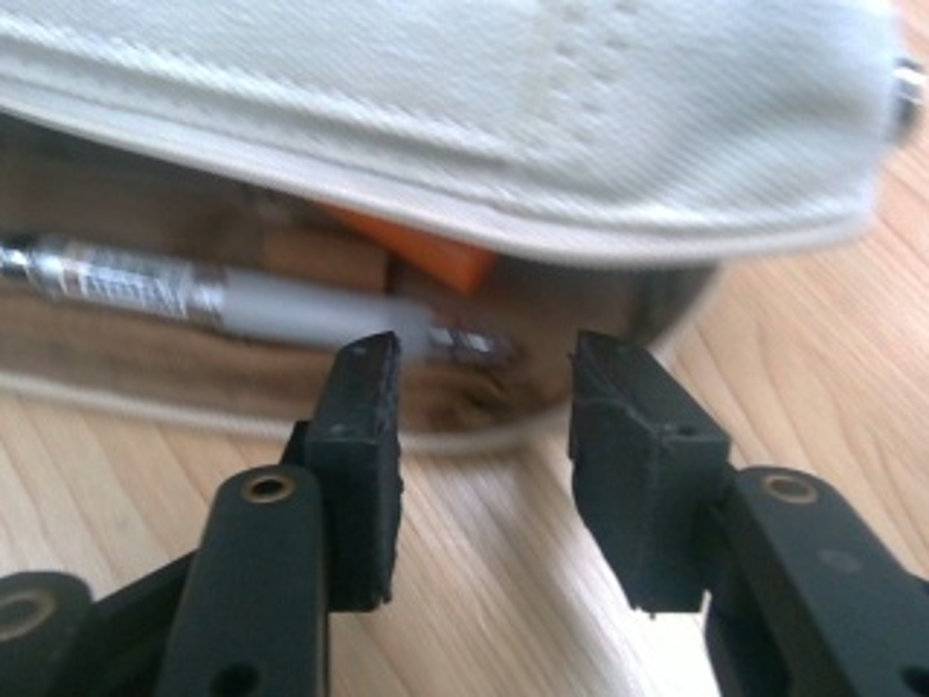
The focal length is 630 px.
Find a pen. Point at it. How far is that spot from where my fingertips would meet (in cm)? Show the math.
Where the fingertips would meet: at (481, 384), depth ~ 11.2 cm
Pen: at (251, 303), depth ~ 11.8 cm
Forward = object depth - fingertip depth = 11.8 - 11.2 = 0.6 cm
Right of the fingertips ~ -4.2 cm
Down from the fingertips ~ -1.5 cm
Distance = sqrt(forward**2 + right**2 + down**2) = sqrt(0.6**2 + (-4.2)**2 + (-1.5)**2) = 4.5 cm
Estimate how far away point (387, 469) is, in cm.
7.8
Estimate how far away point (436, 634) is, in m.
0.11
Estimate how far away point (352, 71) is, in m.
0.07
